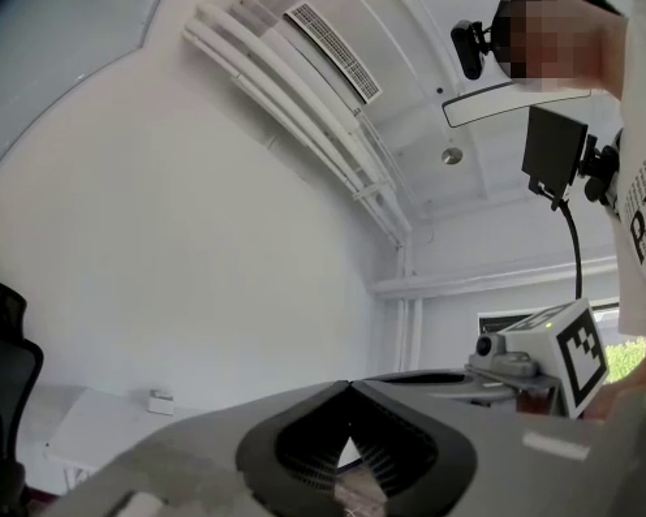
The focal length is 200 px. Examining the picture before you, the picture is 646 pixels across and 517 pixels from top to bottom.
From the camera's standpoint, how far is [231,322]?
1183 mm

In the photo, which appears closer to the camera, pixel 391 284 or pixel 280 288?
pixel 280 288

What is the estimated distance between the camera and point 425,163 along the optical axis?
7.032 feet

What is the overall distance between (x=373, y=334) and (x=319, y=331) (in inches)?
34.41

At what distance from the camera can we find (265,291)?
140.7 centimetres

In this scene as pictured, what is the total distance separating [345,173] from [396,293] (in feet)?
4.59

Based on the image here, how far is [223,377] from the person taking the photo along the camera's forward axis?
1.05 m

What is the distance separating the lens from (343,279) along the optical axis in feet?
6.67

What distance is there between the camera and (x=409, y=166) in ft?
7.32

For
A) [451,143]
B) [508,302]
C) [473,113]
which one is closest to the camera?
[473,113]

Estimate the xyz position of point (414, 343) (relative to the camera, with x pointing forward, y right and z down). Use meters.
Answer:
(1.892, 1.004, 0.929)

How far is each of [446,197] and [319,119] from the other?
6.443ft

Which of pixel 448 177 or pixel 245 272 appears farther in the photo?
pixel 448 177

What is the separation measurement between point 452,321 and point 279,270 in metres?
1.91

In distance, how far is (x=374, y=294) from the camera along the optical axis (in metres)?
2.29

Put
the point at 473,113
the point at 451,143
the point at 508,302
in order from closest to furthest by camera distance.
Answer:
the point at 473,113
the point at 508,302
the point at 451,143

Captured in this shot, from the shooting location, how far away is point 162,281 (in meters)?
0.95

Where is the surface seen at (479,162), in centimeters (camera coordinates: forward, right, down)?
(186.3, 186.9, -123.7)

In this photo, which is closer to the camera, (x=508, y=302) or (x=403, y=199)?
(x=508, y=302)

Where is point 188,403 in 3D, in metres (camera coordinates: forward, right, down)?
(0.858, -0.808, 0.808)

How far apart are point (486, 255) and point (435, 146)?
142.1 cm

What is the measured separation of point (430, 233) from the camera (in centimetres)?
240.3

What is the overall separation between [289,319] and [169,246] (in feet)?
3.17
